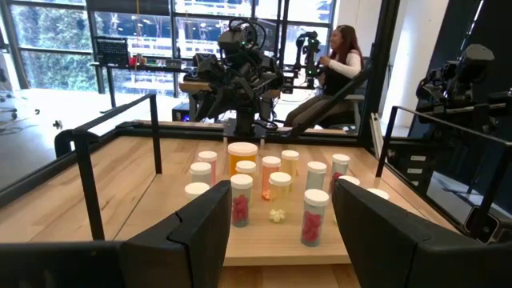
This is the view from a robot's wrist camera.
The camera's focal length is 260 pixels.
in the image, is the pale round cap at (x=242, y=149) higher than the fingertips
yes
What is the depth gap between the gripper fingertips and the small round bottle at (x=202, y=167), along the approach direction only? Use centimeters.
20.1 centimeters
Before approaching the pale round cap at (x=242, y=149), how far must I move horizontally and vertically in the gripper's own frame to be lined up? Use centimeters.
left 3.4 centimeters, down 7.8 centimeters
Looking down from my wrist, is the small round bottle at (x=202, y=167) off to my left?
yes
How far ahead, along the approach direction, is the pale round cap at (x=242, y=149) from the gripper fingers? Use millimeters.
260 millimeters
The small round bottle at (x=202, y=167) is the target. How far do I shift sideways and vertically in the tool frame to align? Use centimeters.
left 8.2 centimeters, down 8.1 centimeters
